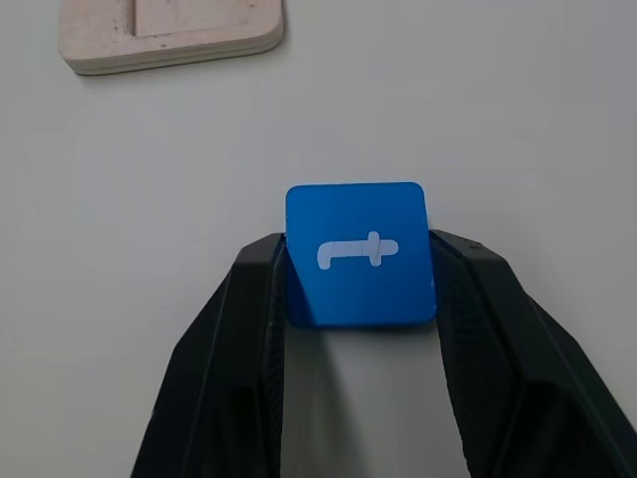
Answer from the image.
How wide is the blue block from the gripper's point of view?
0.028 m
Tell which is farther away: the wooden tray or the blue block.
the wooden tray
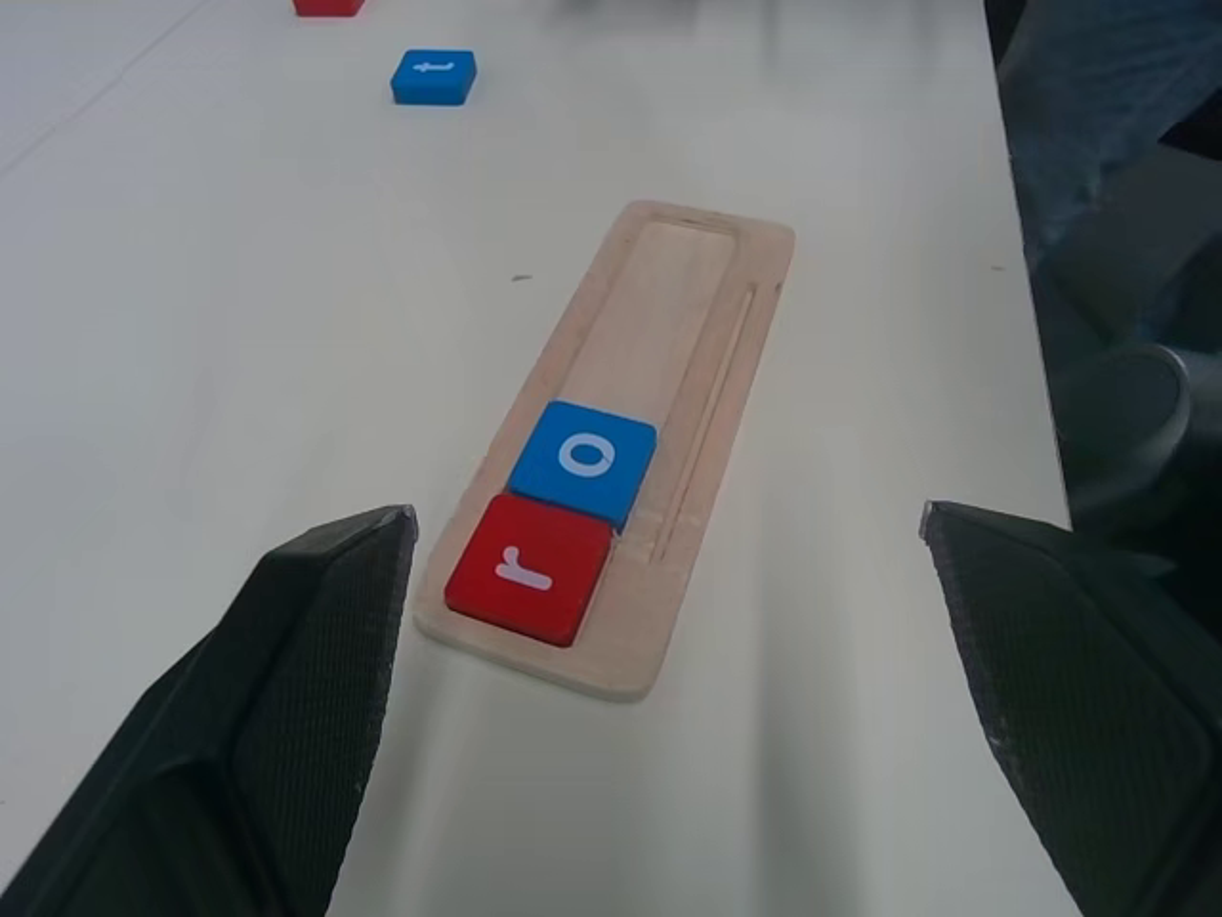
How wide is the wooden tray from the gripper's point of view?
0.053 m
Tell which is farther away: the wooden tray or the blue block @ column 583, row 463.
the wooden tray
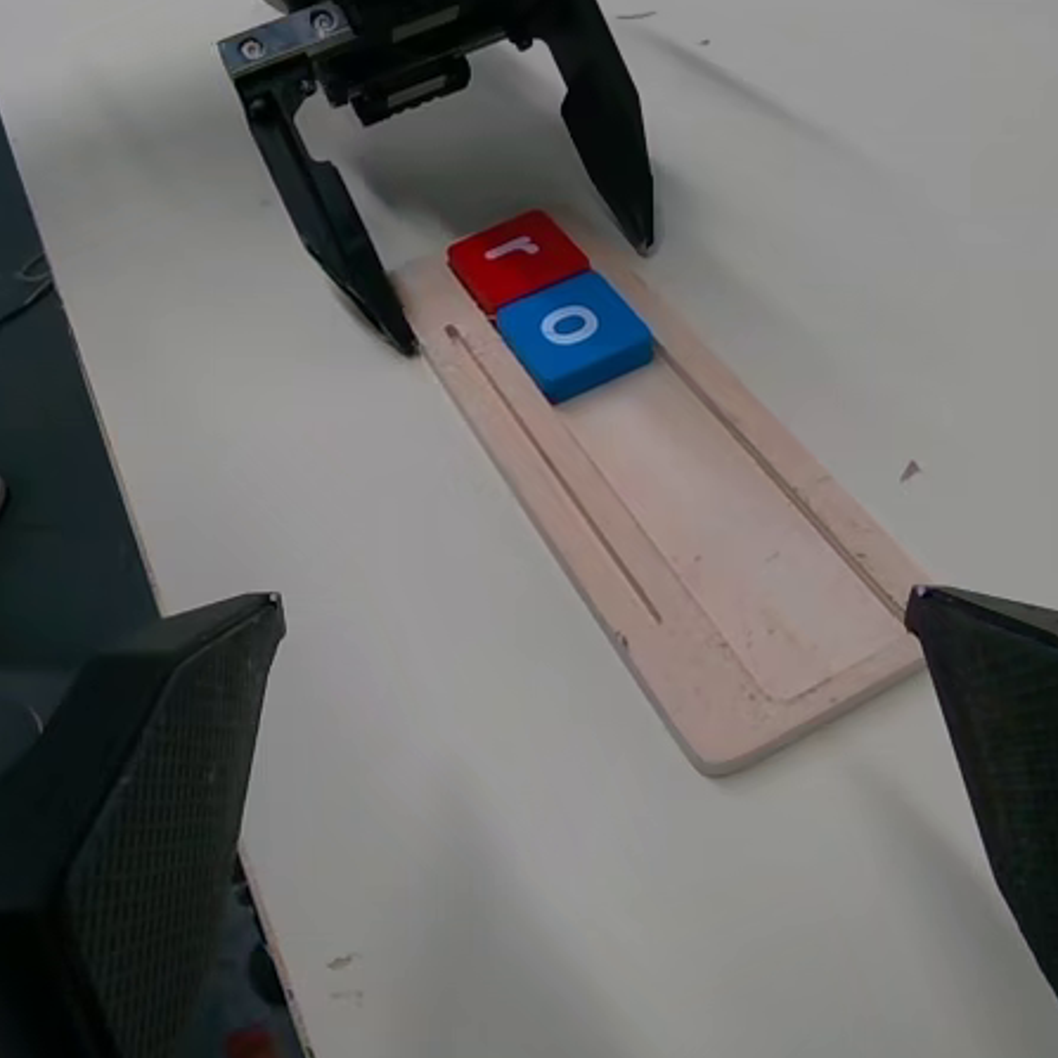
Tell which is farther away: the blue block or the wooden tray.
the blue block
